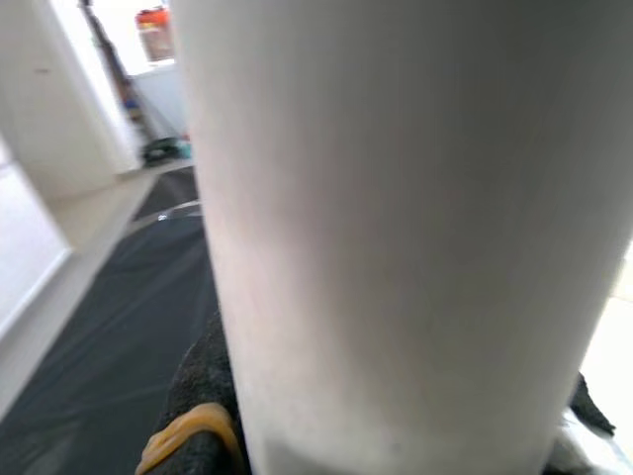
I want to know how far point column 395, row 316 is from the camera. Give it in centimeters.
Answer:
~4 cm
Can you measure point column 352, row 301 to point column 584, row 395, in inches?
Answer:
~2 in
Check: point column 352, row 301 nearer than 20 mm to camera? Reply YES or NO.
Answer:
NO
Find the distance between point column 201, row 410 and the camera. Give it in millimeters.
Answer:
~61 mm
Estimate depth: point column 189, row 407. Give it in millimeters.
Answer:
~61 mm
